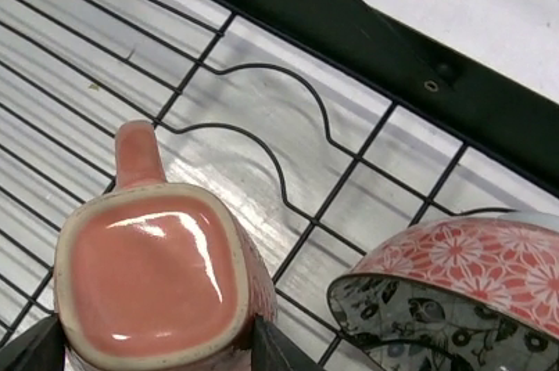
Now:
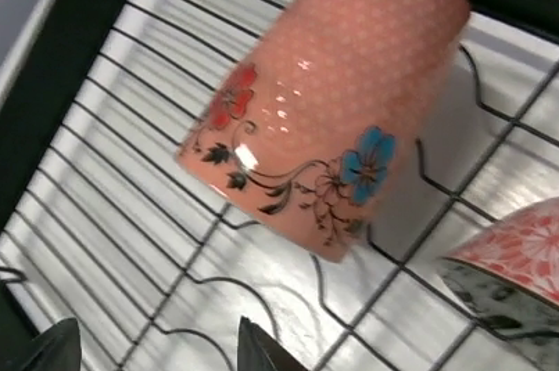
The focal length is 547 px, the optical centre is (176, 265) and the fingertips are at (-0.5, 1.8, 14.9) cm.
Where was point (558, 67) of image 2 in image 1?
[385, 118]
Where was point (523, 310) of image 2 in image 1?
[382, 326]
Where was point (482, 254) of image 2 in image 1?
[395, 266]
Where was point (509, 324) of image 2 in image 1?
[372, 340]
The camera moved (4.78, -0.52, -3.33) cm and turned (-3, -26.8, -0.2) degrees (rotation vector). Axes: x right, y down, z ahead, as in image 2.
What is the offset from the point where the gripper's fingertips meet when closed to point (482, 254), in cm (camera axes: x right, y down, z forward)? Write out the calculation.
Match in image 1: (395, 266)
Lens distortion: small
Without the rotation = (395, 266) rotated by (3, 26.8, 0.2) degrees = (798, 233)
Disparity in x = 798 - 482 = 316 px
Pixels from centre = 798 - 176 = 622 px
Depth = (focal length × move right - pixels from centre × move ahead) / disparity = (547 × 4.78 - 622 × (-3.33)) / 316 = (2614.66 - (-2071.26)) / 316 = 4685.92 / 316 = 14.8 cm
Right of the camera = (x - centre x) × depth / focal length = (482 - 176) × 14.8 / 547 = 8.3 cm
Down from the camera = (y - centre y) × depth / focal length = (254 - 265) × 14.8 / 547 = -0.3 cm
From the fingertips = (right, down, depth) - fingertips = (8.3, -0.3, 14.8) - (-0.5, 1.8, 14.9) = (8.8, -2.1, -0.1) cm
Between the fingers? no
